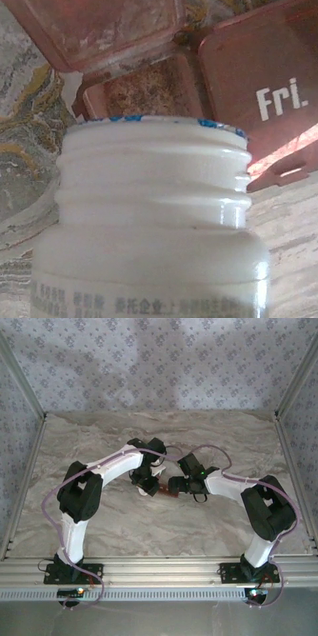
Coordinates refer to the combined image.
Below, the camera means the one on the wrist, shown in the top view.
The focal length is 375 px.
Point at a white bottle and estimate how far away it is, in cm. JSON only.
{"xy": [152, 277], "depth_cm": 5.7}
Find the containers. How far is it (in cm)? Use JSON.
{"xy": [275, 128], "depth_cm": 8.5}
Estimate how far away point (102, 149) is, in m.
0.063
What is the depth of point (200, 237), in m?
0.060
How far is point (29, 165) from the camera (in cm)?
11.0
